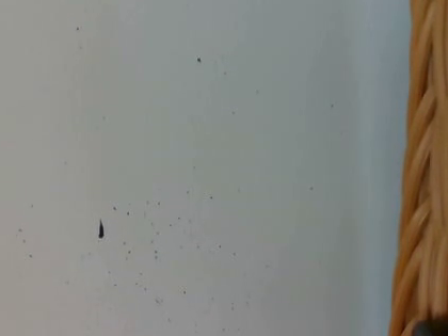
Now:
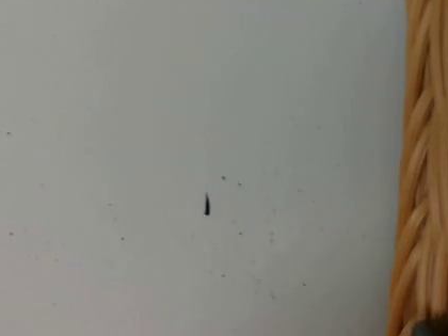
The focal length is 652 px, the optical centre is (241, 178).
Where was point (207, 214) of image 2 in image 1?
[101, 237]
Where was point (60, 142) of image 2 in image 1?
out of view
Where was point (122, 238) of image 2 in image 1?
[30, 255]
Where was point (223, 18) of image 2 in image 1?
[109, 88]
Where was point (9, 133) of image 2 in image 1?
out of view
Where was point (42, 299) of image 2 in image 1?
out of view
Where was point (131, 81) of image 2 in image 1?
[37, 136]
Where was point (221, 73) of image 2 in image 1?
[109, 128]
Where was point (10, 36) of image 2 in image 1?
out of view
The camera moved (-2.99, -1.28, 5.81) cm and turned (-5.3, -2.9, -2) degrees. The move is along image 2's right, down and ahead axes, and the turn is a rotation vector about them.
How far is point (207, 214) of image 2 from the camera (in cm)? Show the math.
In image 1: (101, 237)
Lens distortion: small
With the camera's turn undone = (101, 237) rotated by (5.3, 2.9, 2) degrees = (135, 172)
Disparity in x = 135 − 207 = -72 px
Pixels from centre = 135 − 241 = -106 px
Depth = (focal length × move right − pixels from centre × move ahead) / disparity = (652 × (-2.99) − (-106) × 5.81) / (-72) = (-1949.48 − (-615.86)) / (-72) = -1333.62 / (-72) = 18.5 cm
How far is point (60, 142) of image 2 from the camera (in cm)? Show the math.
In image 1: out of view, so can't triangulate
Depth by eye ≈ 16.1 cm
